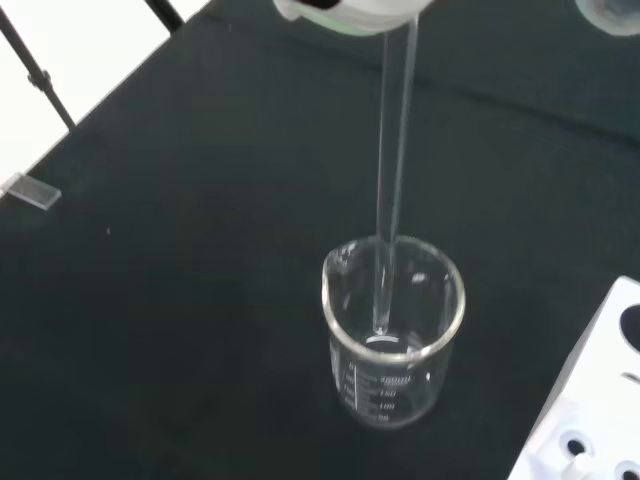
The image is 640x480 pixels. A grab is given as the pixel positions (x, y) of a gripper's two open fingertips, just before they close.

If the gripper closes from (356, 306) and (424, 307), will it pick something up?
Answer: No

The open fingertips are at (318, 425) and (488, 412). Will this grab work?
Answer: No

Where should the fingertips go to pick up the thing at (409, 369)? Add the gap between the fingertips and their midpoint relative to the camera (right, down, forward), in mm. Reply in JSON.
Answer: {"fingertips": [[304, 308], [477, 325]], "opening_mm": 90, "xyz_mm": [35, 40, 319]}

